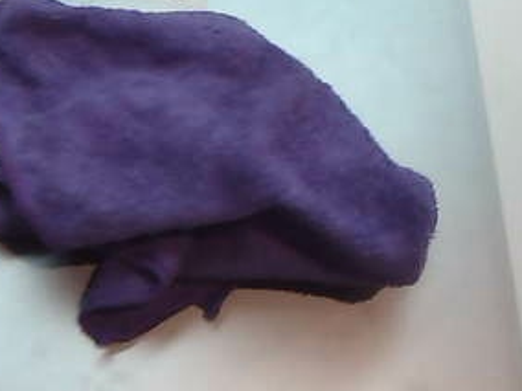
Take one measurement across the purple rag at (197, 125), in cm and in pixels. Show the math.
Actual span ~ 12.2 cm
Edges: (197, 11), (197, 305)
Span in pixels = 305 - 11 = 294 px
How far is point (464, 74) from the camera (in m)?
0.397
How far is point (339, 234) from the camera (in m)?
0.289
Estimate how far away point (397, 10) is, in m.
0.414
